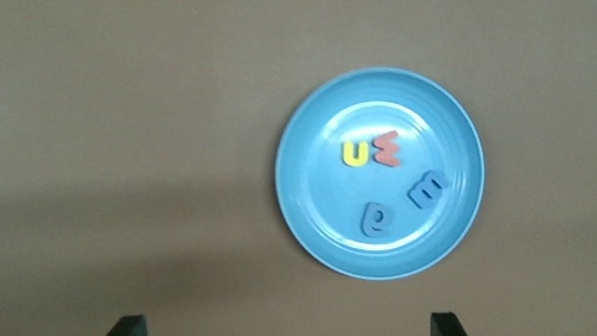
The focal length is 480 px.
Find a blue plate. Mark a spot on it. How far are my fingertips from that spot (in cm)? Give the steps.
Where the fingertips would meet: pixel (290, 320), depth: about 16.4 cm
Blue plate: pixel (382, 159), depth: about 46.1 cm
Ahead = object depth - fingertip depth = 46.1 - 16.4 = 29.7 cm
Right of the fingertips: about 6.8 cm
Down from the fingertips: about -4.7 cm
Straight-line distance = sqrt(ahead^2 + right^2 + down^2) = sqrt(29.7^2 + 6.8^2 + (-4.7)^2) = 30.8 cm
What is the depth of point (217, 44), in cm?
45.4
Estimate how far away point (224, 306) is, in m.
0.46
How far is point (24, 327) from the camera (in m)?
0.44
